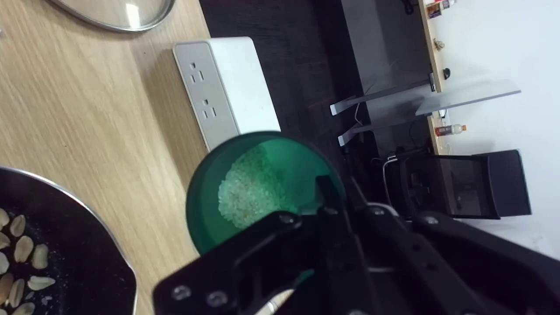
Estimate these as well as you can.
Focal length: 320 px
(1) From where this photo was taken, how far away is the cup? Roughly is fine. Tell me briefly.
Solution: Approximately 17 cm.
